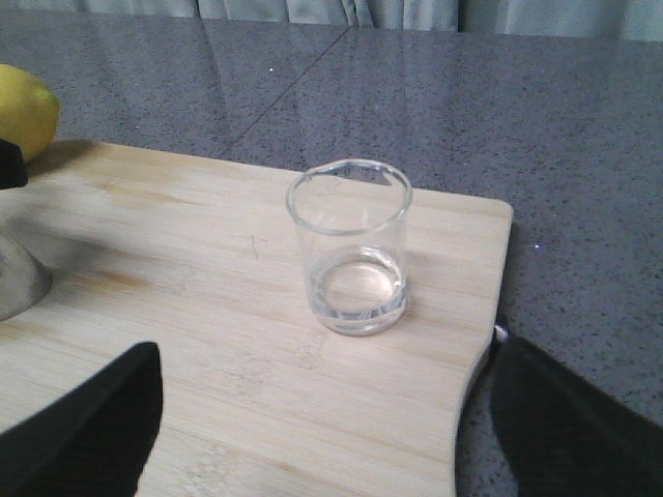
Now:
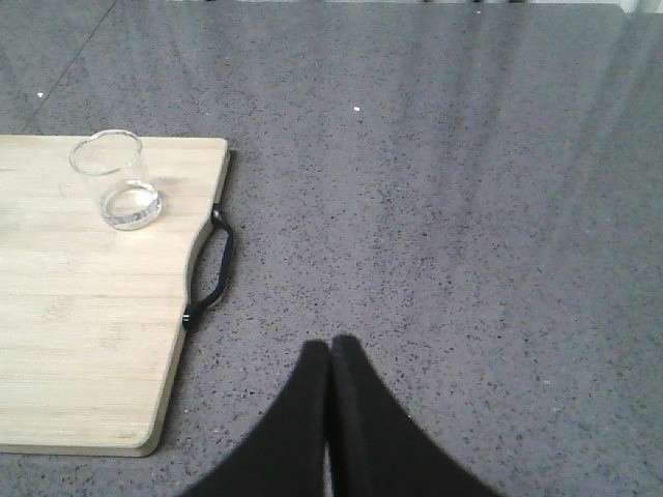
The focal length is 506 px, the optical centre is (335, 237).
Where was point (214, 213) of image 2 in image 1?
[499, 334]
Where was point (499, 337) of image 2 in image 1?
out of view
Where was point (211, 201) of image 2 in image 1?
[494, 308]
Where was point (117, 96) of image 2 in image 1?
[342, 128]
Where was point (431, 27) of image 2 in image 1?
out of view
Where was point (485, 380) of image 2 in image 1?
out of view
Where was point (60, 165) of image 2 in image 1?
[259, 206]
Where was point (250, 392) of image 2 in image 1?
out of view
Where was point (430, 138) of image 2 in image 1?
out of view
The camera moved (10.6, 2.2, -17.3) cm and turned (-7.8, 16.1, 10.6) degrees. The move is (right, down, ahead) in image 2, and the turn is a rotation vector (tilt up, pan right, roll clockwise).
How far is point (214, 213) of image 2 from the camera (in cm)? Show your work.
In image 1: (499, 334)
Lens distortion: small
Corrected for the turn = (499, 334) rotated by (7.8, -16.1, -10.6) degrees = (359, 244)
Disparity in x = 359 - 214 = 145 px
Pixels from centre = 359 - 335 = 24 px
Depth = (focal length * move right - pixels from centre * move ahead) / disparity = (506 * 10.6 - 24 * (-17.3)) / 145 = (5363.6 - (-415.2)) / 145 = 5778.8 / 145 = 39.9 cm
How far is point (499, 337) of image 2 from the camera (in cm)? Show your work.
In image 1: out of view, so can't triangulate
Estimated depth ≈ 34.4 cm
